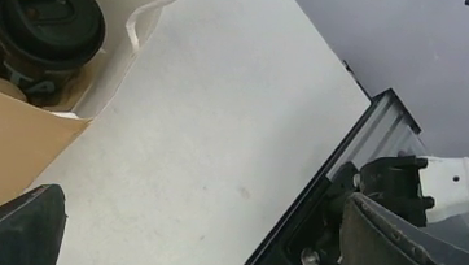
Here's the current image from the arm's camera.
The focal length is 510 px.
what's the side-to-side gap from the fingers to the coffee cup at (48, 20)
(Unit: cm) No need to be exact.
13 cm to the left
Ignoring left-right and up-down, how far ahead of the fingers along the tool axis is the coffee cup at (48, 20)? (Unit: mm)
Approx. 238 mm
